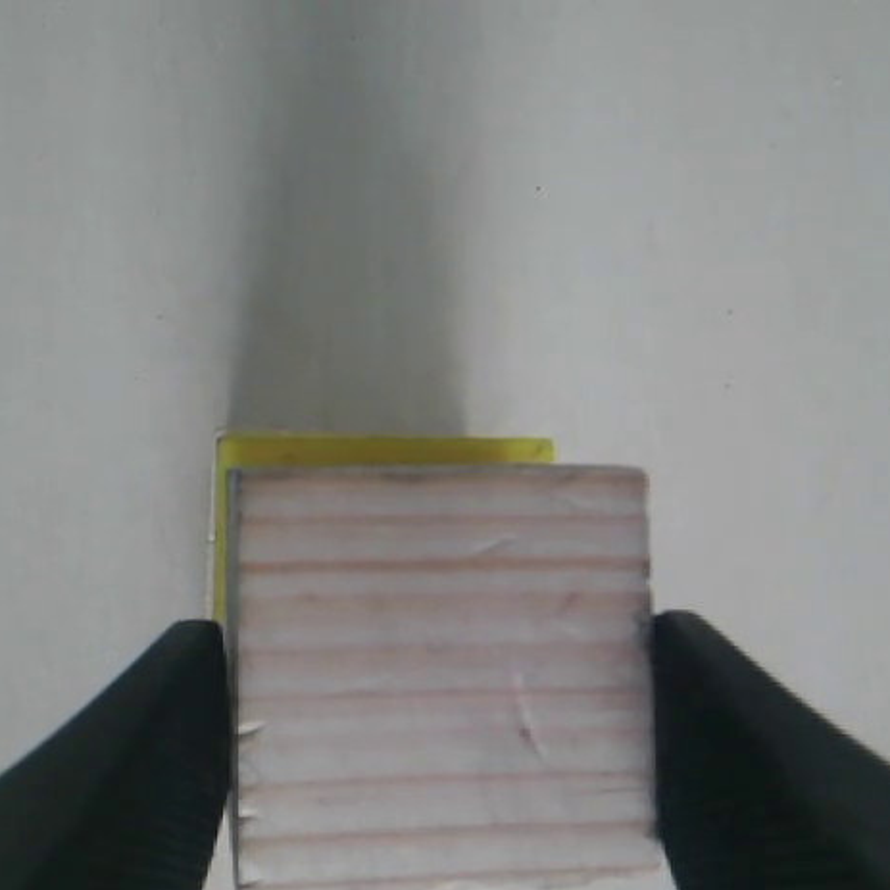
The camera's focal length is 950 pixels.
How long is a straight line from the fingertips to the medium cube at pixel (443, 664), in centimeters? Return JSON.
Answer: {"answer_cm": 1.4}
